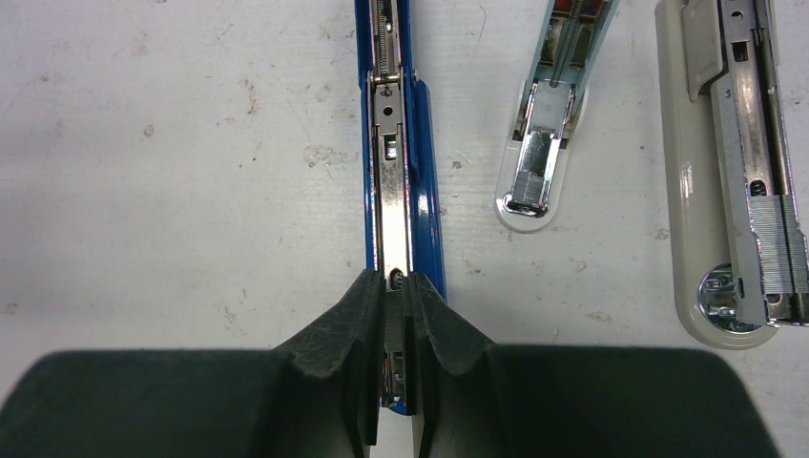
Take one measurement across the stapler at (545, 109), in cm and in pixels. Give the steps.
True size ~ 2.5 cm
Edges: (519, 101), (578, 119)
Size in pixels = sqrt((578 - 519)**2 + (119 - 101)**2) = 62 px
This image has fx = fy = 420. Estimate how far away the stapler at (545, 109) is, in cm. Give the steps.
Distance from the camera = focal length * true size / size in pixels = 420 * 2.5 / 62 = 16.9 cm
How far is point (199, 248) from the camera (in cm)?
21.3
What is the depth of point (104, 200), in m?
0.22
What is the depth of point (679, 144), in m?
0.17
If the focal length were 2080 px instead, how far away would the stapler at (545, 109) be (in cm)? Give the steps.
Distance from the camera = focal length * true size / size in pixels = 2080 * 2.5 / 62 = 83.9 cm
